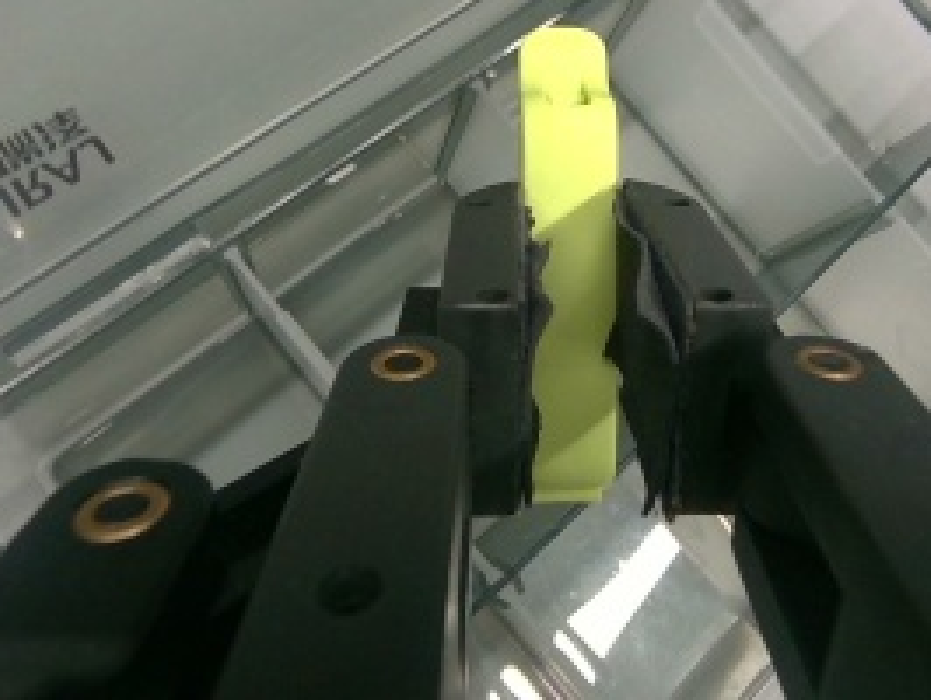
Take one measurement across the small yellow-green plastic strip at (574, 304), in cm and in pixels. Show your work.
Real size ≈ 6.0 cm
Opposite edges: (566, 29), (581, 497)
Size in the image = √((581 − 566)² + (497 − 29)²) = 468 px
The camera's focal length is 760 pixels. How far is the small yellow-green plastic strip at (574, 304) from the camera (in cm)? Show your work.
Depth = focal length × real size ÷ size in the image = 760 × 6.0 ÷ 468 = 9.7 cm
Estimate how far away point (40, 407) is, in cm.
12.7
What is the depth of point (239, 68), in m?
0.154
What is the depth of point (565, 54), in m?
0.097
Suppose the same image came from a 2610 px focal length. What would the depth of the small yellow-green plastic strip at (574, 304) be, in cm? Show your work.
Depth = focal length × real size ÷ size in the image = 2610 × 6.0 ÷ 468 = 33.5 cm
